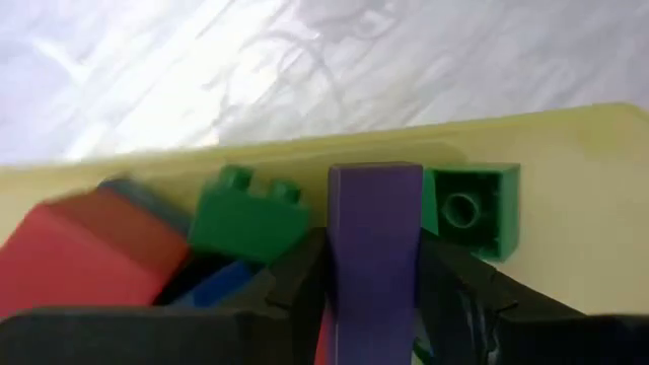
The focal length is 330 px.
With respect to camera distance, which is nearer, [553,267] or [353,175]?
[353,175]

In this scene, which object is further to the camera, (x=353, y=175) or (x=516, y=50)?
(x=516, y=50)

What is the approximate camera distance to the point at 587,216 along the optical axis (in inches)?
6.36

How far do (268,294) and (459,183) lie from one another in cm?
8.0

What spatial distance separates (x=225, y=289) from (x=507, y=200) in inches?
3.78

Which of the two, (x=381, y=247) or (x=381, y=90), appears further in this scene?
(x=381, y=90)

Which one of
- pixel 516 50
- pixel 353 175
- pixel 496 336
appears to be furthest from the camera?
pixel 516 50

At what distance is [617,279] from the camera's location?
17.3 cm

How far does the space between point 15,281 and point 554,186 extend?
0.194 m

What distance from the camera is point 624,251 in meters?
0.171

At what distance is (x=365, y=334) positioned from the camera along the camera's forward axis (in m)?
0.089

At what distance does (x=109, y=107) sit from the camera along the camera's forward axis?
112 mm

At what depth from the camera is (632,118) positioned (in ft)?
0.523

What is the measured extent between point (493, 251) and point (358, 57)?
8.7 cm

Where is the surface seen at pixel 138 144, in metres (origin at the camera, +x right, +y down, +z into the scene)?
(-0.067, -0.015, 0.116)

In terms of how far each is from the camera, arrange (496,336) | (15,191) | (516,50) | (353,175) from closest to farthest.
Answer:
(496,336) < (353,175) < (15,191) < (516,50)

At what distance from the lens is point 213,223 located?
91 millimetres

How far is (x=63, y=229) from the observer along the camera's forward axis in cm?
6.8

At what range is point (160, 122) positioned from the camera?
117 mm

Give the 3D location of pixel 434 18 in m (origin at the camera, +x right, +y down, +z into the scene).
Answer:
(0.043, -0.068, 0.132)

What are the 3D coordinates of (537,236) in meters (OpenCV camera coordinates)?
(0.101, 0.024, 0.156)

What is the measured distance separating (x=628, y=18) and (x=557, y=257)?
0.380 feet

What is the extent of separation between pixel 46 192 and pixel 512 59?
189 mm
